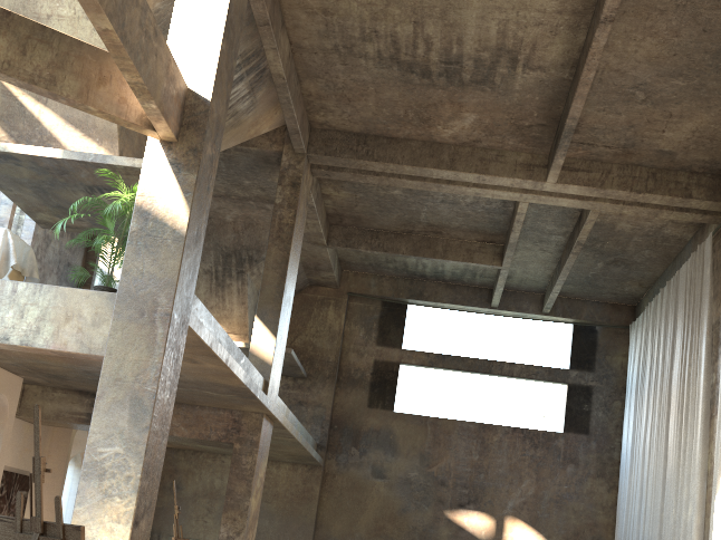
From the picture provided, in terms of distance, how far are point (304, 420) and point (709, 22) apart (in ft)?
53.0

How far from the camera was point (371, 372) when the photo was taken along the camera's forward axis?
27.1 m

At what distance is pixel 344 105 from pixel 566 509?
13.5 meters

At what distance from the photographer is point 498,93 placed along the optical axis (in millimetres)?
16491

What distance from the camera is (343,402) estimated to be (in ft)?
88.2

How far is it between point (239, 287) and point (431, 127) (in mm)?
7855

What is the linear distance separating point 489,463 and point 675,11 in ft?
50.5

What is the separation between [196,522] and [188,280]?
54.3 feet

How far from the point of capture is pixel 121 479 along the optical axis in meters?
9.88

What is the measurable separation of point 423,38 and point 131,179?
4.93 meters

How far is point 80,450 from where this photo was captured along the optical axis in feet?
67.2

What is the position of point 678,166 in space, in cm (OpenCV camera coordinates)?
(590, -192, 1811)

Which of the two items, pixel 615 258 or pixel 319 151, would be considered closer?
pixel 319 151

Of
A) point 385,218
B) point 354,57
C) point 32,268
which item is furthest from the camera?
point 385,218

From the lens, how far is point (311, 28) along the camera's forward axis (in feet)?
50.8

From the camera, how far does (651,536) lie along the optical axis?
2052 centimetres

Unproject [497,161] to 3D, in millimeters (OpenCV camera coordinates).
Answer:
(2575, -2033, 18524)

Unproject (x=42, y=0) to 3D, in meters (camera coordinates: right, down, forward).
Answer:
(-4.05, -3.43, 13.17)

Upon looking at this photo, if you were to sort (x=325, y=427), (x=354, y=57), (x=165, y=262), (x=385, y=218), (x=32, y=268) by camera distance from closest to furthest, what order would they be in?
(x=165, y=262) < (x=32, y=268) < (x=354, y=57) < (x=385, y=218) < (x=325, y=427)

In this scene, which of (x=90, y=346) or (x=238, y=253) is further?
(x=238, y=253)

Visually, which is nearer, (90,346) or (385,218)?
(90,346)

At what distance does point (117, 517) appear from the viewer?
385 inches

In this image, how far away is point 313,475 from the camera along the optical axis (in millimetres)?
26002
